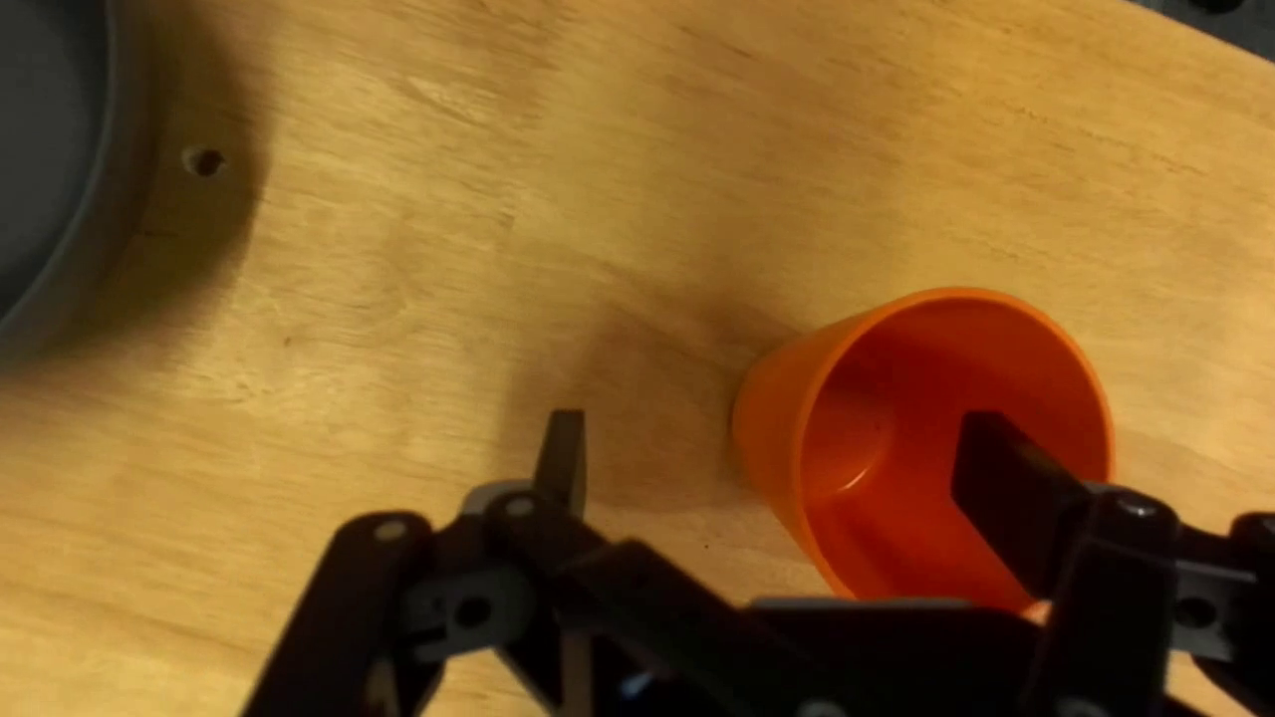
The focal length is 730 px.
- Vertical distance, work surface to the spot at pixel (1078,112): 0.0 cm
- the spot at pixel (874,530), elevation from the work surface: 2.3 cm
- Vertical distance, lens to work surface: 23.9 cm
